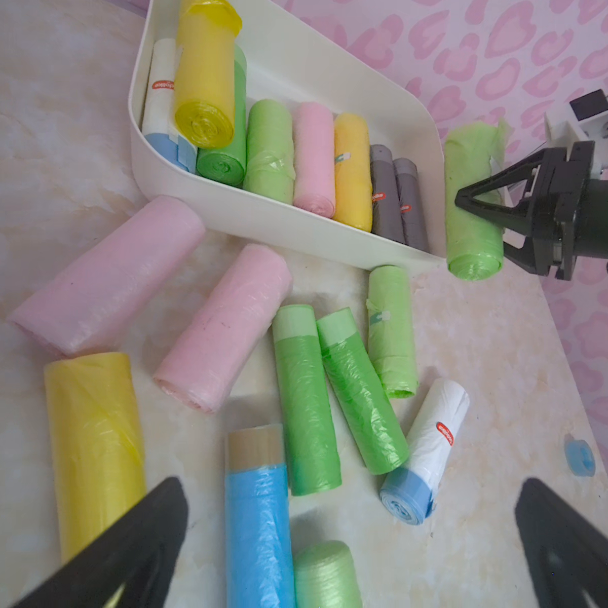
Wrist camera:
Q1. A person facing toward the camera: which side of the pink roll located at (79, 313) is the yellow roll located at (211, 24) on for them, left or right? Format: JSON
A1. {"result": "left"}

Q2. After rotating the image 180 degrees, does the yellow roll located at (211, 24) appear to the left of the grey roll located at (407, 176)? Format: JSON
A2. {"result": "no"}

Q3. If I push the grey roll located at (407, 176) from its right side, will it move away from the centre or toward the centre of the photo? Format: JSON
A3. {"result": "toward the centre"}

